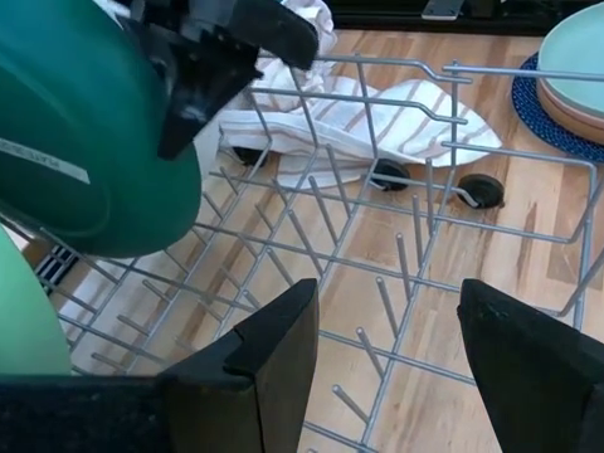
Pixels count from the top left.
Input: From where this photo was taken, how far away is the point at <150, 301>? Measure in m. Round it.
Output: Roughly 0.44 m
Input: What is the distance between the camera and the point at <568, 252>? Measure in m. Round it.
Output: Roughly 0.34 m
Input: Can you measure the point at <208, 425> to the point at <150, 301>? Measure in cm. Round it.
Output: Roughly 42 cm
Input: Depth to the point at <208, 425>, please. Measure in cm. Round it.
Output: Roughly 5 cm
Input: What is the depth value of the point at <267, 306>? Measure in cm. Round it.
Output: Roughly 9 cm
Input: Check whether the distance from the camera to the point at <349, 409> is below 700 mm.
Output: Yes
